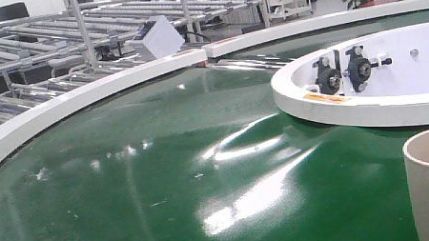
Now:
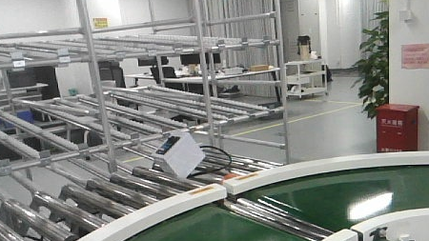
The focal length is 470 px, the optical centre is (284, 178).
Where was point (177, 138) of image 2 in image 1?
[153, 22]
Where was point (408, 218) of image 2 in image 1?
[384, 36]
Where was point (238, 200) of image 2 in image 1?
[219, 61]
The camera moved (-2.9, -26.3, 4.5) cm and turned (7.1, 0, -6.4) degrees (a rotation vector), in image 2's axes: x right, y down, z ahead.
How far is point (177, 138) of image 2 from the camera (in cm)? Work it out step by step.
In image 1: (153, 22)
Lens distortion: small
Corrected for the turn = (153, 22) rotated by (-7.1, 0, 6.4) degrees = (172, 71)
Parallax in y = 71 - 138 = -67 px
Pixels from centre = 71 - 178 = -107 px
Depth = (focal length * move down - pixels from centre * move ahead) / parallax = (470 * (-26.3) - (-107) * 4.5) / (-67) = (-12361 - (-481.5)) / (-67) = -11879.5 / (-67) = 177.3 cm
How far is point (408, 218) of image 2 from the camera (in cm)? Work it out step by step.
In image 1: (384, 36)
Lens distortion: small
Corrected for the turn = (384, 36) rotated by (-7.1, 0, 6.4) degrees = (393, 109)
Parallax in y = 109 - 218 = -109 px
Pixels from centre = 109 - 178 = -69 px
Depth = (focal length * move down - pixels from centre * move ahead) / parallax = (470 * (-26.3) - (-69) * 4.5) / (-109) = (-12361 - (-310.5)) / (-109) = -12050.5 / (-109) = 110.6 cm
